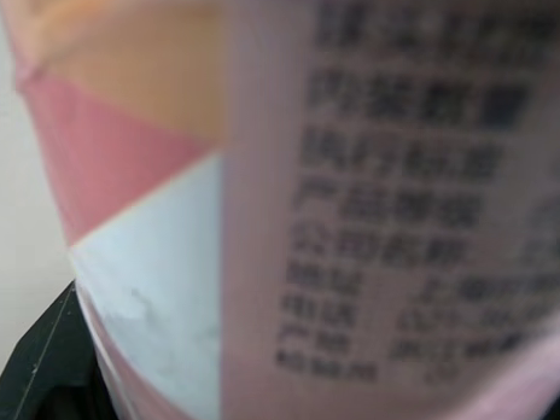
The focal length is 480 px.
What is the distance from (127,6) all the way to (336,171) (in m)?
0.04

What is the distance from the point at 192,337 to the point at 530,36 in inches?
1.89

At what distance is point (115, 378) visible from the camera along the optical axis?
0.211ft

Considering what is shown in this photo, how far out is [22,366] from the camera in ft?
0.20

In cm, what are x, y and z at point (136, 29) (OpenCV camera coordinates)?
(-1.8, -2.3, 5.8)

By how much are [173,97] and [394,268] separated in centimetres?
3.1

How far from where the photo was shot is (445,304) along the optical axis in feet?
0.17

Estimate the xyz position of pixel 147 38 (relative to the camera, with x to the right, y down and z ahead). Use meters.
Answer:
(-0.016, -0.021, 0.057)

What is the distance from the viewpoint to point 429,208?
0.05 m

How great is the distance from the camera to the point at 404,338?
57mm

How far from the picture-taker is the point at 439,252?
0.160 feet

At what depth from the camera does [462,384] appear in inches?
2.41

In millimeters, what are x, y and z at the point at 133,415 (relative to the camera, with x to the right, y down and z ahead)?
(-20, 28, 65)

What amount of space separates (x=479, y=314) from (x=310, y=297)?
18 millimetres

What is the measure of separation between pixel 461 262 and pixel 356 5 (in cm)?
2.8

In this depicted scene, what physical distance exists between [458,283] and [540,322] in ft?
0.03

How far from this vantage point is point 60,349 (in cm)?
6.3

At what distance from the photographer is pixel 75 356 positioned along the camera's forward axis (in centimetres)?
6.3
